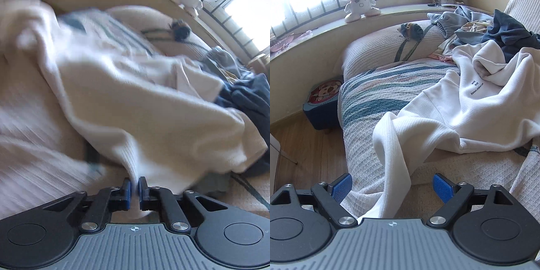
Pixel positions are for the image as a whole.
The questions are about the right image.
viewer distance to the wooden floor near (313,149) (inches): 30.2
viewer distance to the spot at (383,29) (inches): 21.6
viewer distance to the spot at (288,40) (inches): 27.6
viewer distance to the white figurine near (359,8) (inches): 22.2
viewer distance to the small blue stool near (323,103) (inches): 25.2
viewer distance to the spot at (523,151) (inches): 9.4
